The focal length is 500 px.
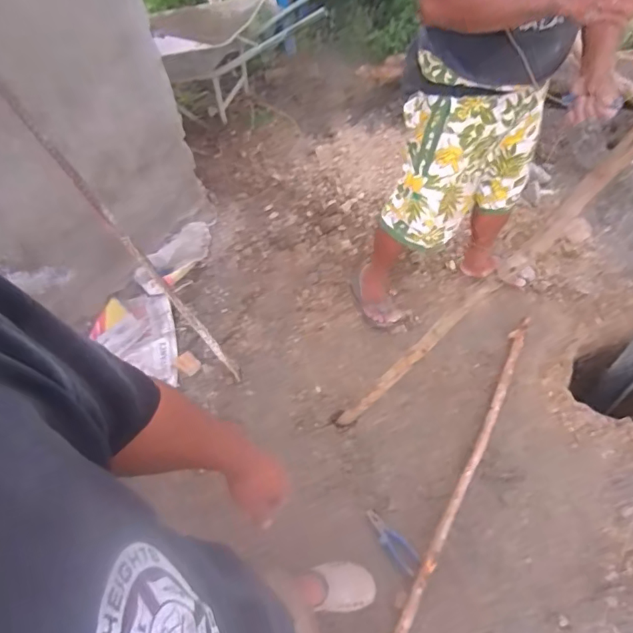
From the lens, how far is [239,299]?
6.588 ft

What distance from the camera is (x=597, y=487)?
133.4 cm

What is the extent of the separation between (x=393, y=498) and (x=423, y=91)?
1.07m

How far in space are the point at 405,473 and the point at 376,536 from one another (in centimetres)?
19.5

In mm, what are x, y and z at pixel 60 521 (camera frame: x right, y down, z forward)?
(-98, 78, 192)

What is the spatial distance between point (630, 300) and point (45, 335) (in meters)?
1.77

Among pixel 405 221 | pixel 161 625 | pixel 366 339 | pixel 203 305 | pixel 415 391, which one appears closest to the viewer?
pixel 161 625

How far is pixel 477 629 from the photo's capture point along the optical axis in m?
1.19

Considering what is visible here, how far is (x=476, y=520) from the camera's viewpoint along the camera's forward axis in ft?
4.47

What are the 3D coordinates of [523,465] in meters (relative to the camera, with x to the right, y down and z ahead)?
(0.582, 0.421, 1.419)

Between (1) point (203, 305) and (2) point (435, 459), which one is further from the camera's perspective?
(1) point (203, 305)

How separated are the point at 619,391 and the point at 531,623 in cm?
81.5

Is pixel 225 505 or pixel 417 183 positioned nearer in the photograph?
pixel 417 183

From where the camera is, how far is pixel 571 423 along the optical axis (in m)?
1.44

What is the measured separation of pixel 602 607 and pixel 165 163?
1.93m

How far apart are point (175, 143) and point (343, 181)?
28.79 inches

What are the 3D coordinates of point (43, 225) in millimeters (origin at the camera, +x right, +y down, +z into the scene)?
(-887, -297, 1629)

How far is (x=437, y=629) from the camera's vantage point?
1197 mm

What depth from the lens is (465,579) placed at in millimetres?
1272

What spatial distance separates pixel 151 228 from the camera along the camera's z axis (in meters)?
2.09

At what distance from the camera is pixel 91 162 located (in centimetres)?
178.4

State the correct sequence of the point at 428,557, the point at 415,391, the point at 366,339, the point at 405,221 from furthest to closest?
the point at 366,339 → the point at 415,391 → the point at 405,221 → the point at 428,557

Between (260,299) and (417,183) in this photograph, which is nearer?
(417,183)
